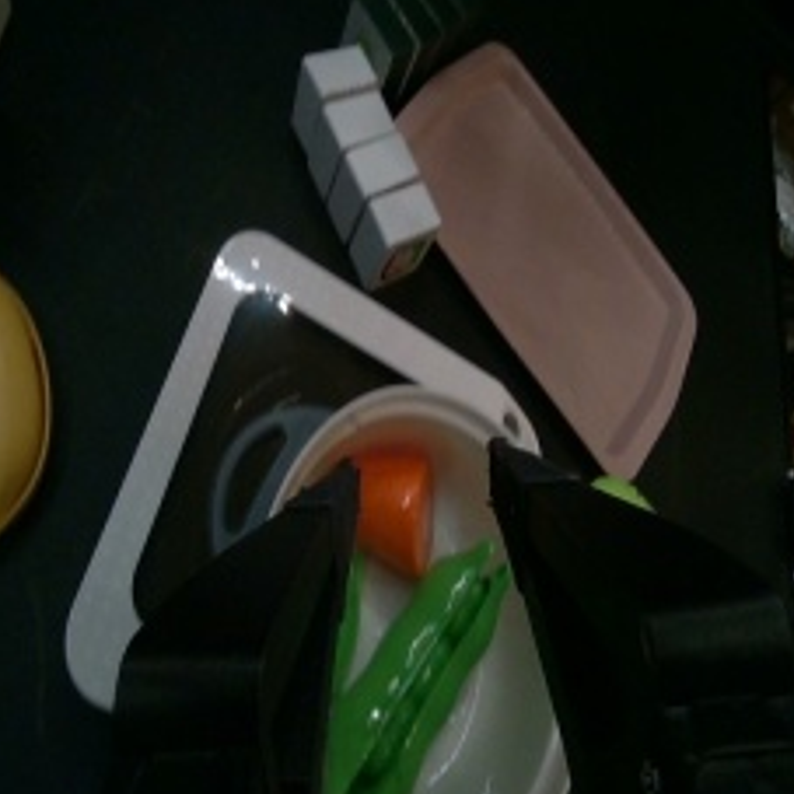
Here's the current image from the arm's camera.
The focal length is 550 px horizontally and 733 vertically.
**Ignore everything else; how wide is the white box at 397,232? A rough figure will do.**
Approximately 5 centimeters

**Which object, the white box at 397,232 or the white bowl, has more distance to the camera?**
The white box

